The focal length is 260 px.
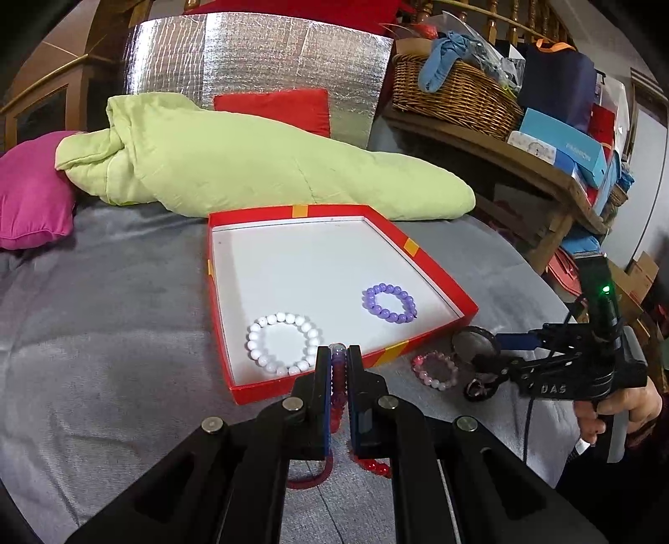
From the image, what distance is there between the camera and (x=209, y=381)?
0.18 metres

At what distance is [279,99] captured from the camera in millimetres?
699

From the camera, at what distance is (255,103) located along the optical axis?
677 millimetres

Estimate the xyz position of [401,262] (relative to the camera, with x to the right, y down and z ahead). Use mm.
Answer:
(95, -35, 354)

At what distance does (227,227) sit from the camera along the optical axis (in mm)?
343

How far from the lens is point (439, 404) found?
19.8cm

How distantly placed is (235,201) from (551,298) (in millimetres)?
632

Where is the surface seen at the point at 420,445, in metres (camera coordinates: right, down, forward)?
(0.022, 0.041, 0.054)

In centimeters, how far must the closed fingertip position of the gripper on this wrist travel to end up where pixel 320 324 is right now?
11.5

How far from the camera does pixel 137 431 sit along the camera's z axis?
12.8cm

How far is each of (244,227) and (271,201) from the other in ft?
0.20

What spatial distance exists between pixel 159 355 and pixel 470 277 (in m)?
0.43

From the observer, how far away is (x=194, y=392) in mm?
170

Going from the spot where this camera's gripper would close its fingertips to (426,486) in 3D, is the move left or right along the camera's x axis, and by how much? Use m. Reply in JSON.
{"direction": "right", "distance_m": 0.020}

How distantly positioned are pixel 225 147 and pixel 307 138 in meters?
0.14

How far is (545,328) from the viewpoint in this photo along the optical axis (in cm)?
21.6

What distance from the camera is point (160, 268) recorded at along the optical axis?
27.0cm

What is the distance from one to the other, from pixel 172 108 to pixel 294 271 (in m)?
0.41

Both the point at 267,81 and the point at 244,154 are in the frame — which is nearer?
the point at 244,154

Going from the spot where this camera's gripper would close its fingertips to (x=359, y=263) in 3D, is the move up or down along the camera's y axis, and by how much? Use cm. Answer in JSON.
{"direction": "up", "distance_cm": 6.5}

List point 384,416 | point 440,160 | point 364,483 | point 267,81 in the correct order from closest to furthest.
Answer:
point 384,416
point 364,483
point 267,81
point 440,160

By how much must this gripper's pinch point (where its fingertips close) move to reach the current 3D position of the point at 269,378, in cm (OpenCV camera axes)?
(-5.1, 3.8, 6.1)

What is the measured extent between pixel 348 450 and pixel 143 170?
0.41m

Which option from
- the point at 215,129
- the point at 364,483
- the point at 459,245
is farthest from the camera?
the point at 459,245

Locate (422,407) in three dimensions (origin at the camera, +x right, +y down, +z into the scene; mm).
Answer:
(75, 103, 193)

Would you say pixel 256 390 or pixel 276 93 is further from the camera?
pixel 276 93

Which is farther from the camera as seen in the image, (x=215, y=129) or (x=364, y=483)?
(x=215, y=129)
